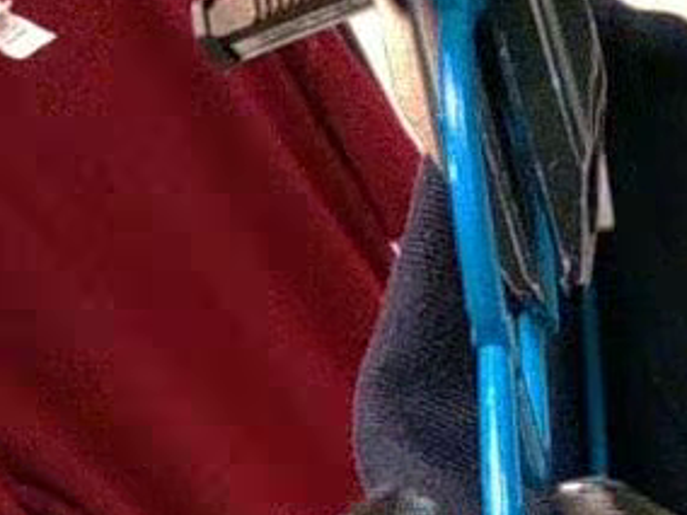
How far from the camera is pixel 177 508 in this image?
2.563ft

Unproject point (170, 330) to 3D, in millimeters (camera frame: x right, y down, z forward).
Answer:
(-124, 54, 726)

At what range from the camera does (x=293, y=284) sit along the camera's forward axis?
75.8 centimetres

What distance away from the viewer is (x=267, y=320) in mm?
759

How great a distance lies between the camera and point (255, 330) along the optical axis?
2.483 feet

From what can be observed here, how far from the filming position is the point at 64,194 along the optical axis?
0.66 meters

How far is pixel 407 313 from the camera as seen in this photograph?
143 millimetres

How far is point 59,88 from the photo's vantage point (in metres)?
0.63

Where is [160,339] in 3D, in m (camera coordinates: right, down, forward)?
(-0.131, 0.061, 0.725)

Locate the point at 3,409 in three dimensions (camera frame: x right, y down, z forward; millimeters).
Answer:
(-233, 106, 693)

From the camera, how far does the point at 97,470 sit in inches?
29.18

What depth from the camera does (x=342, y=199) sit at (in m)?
0.76

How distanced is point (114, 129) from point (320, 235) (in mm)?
168
